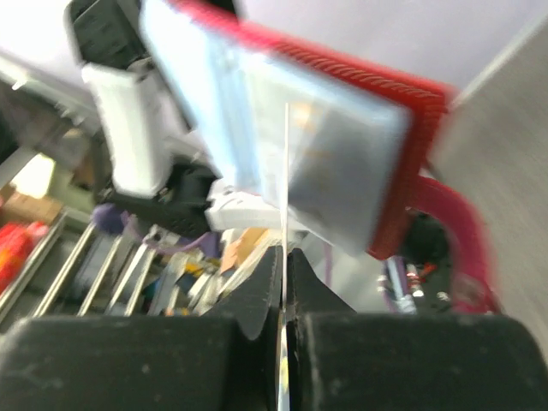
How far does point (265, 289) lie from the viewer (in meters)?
0.096

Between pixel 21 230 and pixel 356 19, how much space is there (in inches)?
154.60

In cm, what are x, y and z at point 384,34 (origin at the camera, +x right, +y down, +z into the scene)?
(19.2, -29.7, 63.5)

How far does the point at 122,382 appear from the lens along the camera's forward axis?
0.031m

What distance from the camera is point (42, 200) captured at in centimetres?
391.2

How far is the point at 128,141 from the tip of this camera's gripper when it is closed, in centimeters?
32.4

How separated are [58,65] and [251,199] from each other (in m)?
0.484

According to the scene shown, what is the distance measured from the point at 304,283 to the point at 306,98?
57mm

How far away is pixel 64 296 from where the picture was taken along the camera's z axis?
3.665 metres

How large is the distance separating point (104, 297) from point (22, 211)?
3.814ft

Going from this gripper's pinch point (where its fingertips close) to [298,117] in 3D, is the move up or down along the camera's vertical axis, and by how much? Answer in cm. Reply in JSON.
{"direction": "up", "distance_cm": 4.9}

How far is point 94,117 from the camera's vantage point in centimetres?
72.6

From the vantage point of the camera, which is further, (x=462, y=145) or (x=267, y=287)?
(x=462, y=145)

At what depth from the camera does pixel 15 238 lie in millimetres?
3506

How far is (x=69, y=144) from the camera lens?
2.233 ft

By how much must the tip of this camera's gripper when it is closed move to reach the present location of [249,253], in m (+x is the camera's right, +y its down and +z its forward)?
(-0.067, 0.107, 0.845)

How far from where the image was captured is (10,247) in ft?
11.272

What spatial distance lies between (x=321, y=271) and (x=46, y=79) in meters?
0.648

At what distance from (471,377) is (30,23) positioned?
2.645 ft

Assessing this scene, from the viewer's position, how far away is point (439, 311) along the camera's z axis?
461 mm

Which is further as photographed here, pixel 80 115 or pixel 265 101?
pixel 80 115

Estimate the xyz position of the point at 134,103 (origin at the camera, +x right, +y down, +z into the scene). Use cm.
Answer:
(-13.7, -10.1, 37.2)

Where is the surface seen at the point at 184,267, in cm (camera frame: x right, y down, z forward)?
(-102.2, 71.6, 431.0)

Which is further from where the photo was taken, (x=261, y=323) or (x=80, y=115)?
(x=80, y=115)

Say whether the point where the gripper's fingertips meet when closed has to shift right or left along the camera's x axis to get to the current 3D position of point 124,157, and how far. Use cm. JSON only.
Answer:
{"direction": "left", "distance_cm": 17.5}

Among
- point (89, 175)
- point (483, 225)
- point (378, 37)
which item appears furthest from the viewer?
point (89, 175)

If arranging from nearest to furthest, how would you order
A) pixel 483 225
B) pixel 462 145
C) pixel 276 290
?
pixel 276 290 < pixel 483 225 < pixel 462 145
